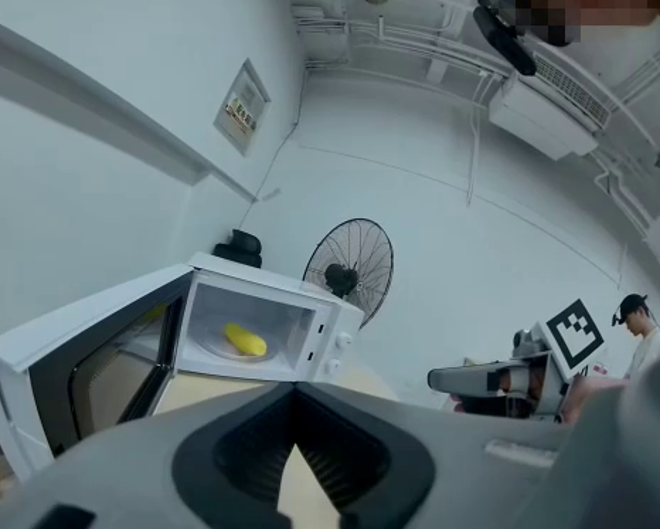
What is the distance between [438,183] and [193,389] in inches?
84.49

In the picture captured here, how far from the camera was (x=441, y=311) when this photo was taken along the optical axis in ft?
5.67

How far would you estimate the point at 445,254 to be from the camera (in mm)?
1759

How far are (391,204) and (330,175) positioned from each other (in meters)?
0.59

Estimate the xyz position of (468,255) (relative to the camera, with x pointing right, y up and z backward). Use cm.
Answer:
(119.2, 8.4, -175.0)

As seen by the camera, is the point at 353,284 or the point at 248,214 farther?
the point at 248,214

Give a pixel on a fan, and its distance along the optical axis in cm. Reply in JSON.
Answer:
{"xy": [347, 265], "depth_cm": 137.0}

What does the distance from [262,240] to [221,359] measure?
5.091ft

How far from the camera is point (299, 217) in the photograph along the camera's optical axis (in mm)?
1856

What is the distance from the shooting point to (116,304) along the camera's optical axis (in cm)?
11.8

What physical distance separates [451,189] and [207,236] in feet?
6.71

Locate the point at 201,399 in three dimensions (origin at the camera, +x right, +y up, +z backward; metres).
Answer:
(-0.249, -0.272, -0.330)

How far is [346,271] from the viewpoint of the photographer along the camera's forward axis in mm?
1356

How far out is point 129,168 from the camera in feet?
2.37

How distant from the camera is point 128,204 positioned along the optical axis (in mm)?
778

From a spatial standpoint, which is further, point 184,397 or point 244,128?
point 244,128

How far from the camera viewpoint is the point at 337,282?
1.37 m

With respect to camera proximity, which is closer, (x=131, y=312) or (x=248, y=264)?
(x=131, y=312)
